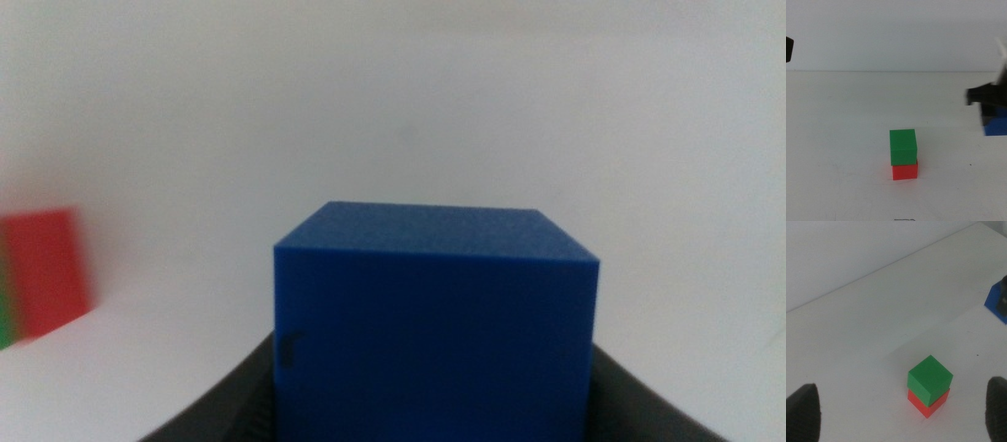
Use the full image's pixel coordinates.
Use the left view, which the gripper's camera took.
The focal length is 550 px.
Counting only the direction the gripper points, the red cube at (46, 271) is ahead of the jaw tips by 0.109 m.
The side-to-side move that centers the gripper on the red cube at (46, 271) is 0.151 m to the left.
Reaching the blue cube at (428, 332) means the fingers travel 0.001 m to the right, 0.021 m up and 0.018 m back.
